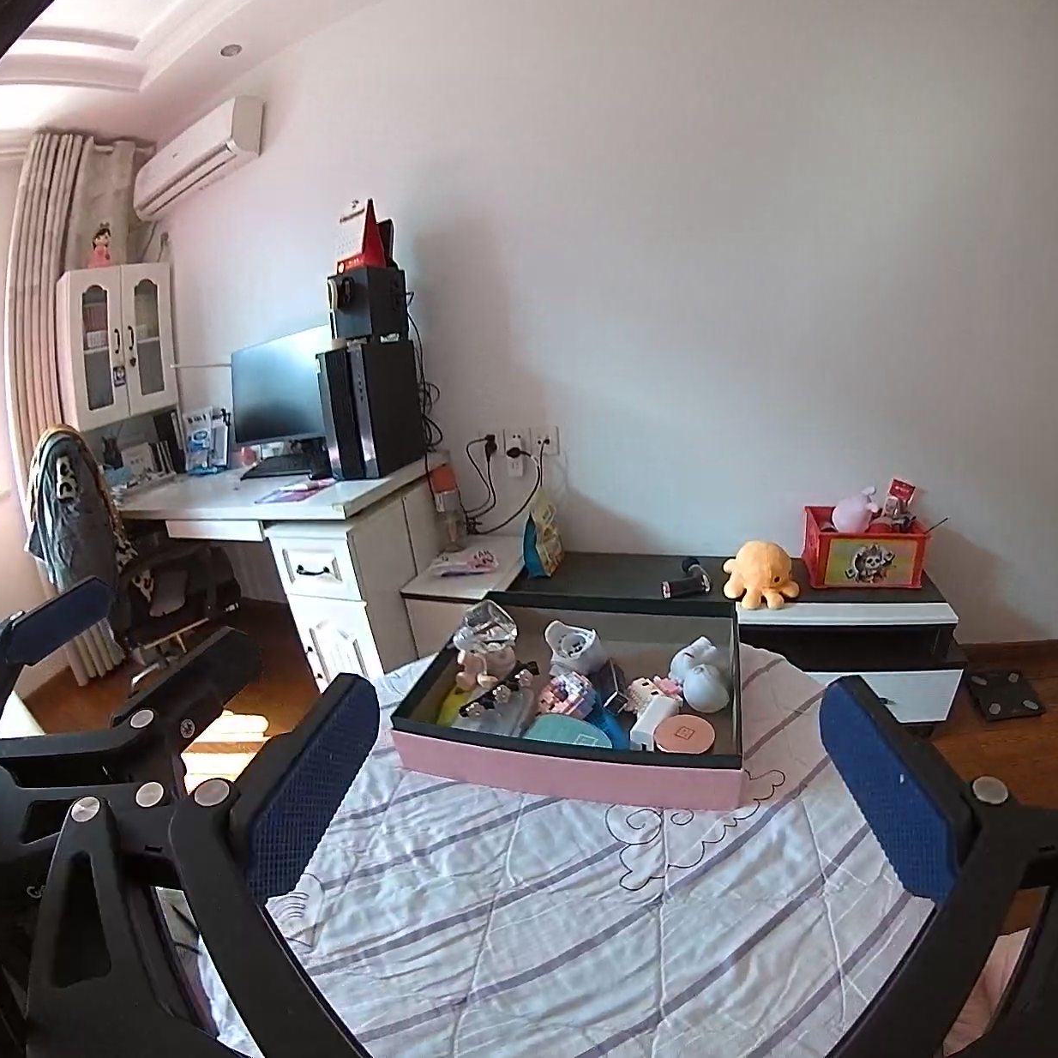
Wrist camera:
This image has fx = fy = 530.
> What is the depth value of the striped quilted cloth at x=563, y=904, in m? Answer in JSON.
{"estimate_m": 0.277}
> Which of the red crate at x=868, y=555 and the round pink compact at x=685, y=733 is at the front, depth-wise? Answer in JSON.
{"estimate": "round pink compact"}
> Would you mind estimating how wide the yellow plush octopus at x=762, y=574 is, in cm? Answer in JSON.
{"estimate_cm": 16.9}
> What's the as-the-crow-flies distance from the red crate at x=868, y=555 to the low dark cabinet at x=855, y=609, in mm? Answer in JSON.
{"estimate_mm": 158}
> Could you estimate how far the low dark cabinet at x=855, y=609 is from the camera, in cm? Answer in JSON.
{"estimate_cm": 117.8}
